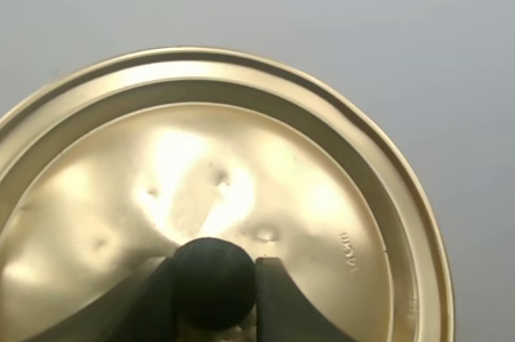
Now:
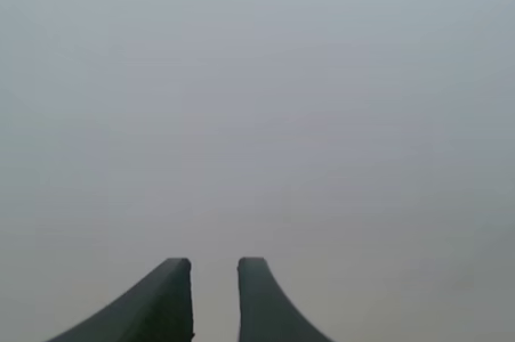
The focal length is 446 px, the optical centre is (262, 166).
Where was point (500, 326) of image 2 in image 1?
out of view
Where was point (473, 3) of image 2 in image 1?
[454, 177]
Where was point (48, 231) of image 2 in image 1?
out of view
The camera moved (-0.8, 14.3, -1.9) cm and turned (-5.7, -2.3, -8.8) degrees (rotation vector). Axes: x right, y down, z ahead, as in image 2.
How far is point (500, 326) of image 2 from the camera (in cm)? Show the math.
In image 1: out of view, so can't triangulate
Estimated depth ≈ 46.6 cm
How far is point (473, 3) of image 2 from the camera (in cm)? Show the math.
In image 1: (454, 177)
Lens distortion: small
Without the rotation = (454, 177) rotated by (5.7, 2.3, 8.8) degrees = (475, 164)
Parallax in y = 164 - 3 = 161 px
Pixels from centre = 164 - 166 = -2 px
Depth = (focal length · move down - pixels from centre · move ahead) / parallax = (446 · 14.3 - (-2) · (-1.9)) / 161 = (6377.8 - 3.8) / 161 = 6374 / 161 = 39.6 cm
